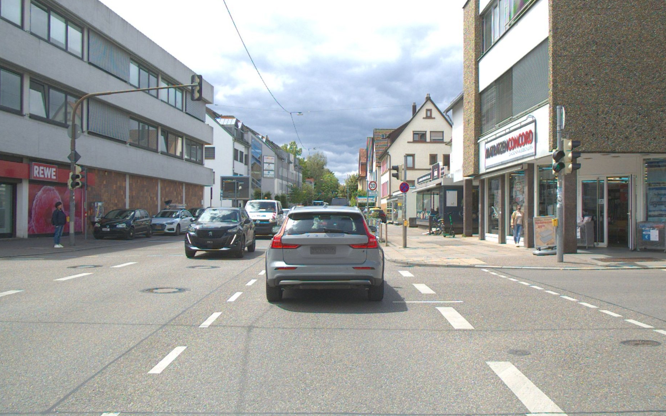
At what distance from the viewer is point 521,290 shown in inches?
400

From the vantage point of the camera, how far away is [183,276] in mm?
12615

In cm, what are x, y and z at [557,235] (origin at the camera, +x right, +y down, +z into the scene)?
(668, 79, 1720)

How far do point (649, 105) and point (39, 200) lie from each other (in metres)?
25.6

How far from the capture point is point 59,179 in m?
28.6

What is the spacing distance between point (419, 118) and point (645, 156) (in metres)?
48.8

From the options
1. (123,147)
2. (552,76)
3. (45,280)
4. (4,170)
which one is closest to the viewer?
(45,280)

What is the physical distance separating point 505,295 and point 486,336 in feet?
9.91

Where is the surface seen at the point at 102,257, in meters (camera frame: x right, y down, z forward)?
(-7.39, 1.50, 18.73)

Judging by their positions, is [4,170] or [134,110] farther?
[134,110]

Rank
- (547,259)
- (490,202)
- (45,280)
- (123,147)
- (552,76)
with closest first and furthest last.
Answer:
(45,280) < (547,259) < (552,76) < (490,202) < (123,147)

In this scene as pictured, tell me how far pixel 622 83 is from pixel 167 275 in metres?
13.5

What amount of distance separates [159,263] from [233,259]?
220 cm

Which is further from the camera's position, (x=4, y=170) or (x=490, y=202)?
(x=490, y=202)

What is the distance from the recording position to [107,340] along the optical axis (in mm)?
6595

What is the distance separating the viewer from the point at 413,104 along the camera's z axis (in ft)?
242

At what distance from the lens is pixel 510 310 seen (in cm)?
814

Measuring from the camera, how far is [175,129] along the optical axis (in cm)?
4356

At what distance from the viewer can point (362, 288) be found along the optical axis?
896cm

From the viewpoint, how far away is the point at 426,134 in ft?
217

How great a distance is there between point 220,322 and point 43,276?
7.53m

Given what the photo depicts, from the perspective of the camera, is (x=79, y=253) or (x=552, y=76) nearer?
(x=552, y=76)

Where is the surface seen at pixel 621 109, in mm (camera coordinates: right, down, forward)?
(8358, -2722, 16646)
